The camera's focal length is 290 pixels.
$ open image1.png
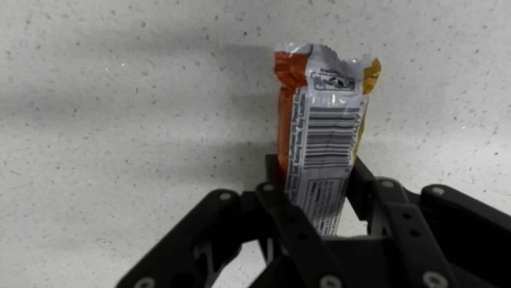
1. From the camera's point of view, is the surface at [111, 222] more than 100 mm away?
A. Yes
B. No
A
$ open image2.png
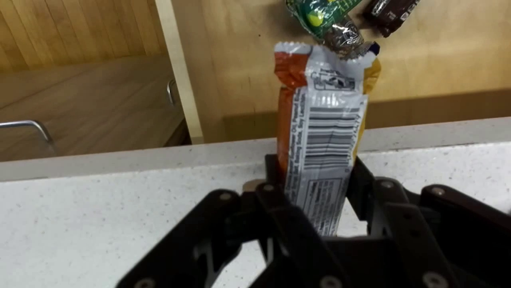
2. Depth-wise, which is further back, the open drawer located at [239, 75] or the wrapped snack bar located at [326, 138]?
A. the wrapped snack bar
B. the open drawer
B
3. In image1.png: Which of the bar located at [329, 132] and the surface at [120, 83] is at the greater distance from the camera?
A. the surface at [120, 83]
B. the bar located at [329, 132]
A
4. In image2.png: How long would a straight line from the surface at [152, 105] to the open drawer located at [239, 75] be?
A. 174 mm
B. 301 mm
A
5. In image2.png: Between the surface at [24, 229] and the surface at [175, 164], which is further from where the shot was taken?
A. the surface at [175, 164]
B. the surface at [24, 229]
B
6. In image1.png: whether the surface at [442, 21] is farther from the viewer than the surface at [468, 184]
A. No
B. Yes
A
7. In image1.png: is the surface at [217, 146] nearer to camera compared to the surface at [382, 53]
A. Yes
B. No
B
